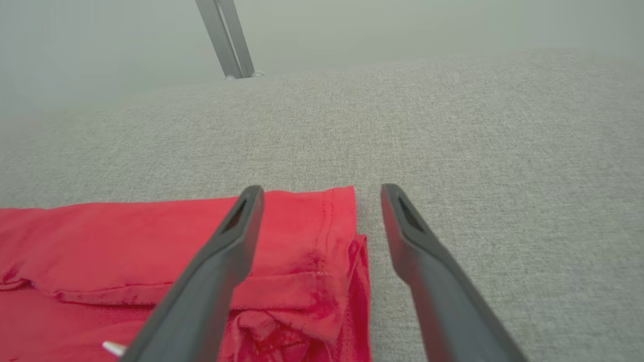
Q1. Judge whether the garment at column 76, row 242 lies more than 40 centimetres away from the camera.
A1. no

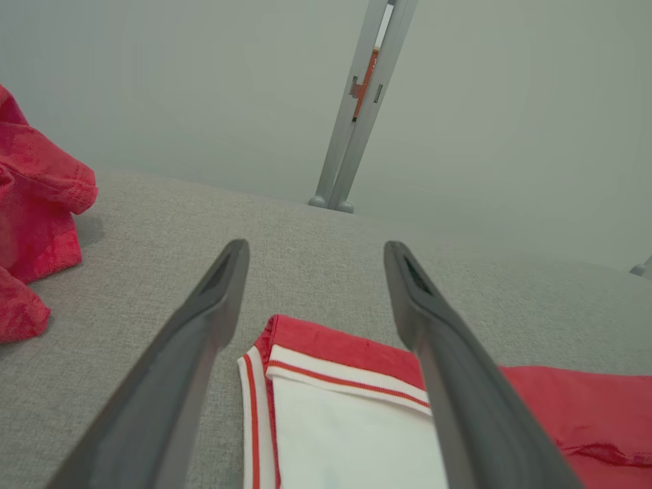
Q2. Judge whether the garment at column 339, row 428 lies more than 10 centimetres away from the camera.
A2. yes

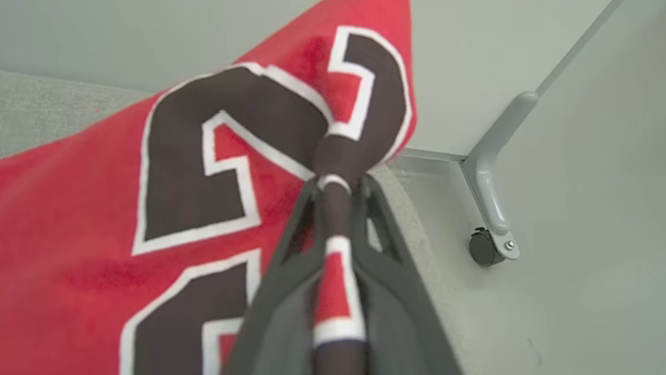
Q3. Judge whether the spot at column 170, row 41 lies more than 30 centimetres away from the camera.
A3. yes

